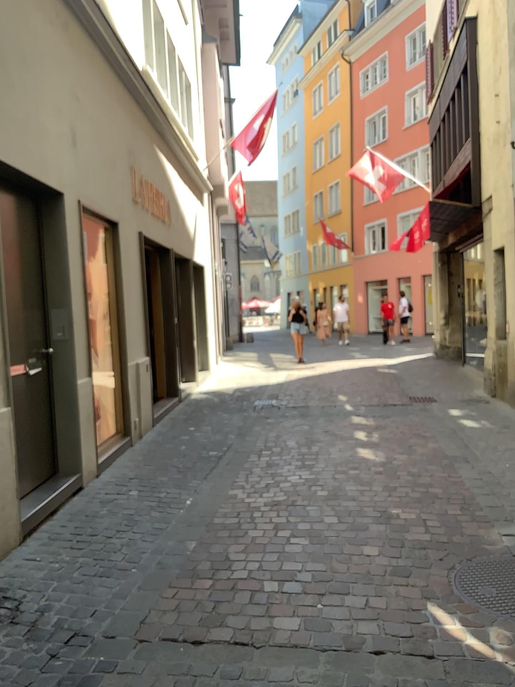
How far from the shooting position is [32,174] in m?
3.87

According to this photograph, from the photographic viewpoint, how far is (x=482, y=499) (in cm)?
409

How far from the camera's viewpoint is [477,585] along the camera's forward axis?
2.87 m

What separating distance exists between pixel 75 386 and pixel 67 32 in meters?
2.88

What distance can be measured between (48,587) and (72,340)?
2.06 m

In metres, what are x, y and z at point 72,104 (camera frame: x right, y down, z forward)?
(-1.53, -1.94, 4.76)

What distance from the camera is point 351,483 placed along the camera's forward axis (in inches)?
177

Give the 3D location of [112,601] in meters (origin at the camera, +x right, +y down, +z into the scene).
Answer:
(-0.71, 1.27, 2.83)

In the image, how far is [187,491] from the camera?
449 cm

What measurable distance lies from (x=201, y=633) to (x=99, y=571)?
0.89 m

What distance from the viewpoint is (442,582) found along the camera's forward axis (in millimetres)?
2895

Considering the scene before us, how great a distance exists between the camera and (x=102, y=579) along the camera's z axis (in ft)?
10.0

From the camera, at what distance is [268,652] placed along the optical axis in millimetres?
2348

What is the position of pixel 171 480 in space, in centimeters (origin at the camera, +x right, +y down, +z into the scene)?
(-72, 114, 478)

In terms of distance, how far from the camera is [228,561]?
3201 mm

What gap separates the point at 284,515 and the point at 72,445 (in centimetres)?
183

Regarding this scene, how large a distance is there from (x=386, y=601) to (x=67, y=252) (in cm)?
330
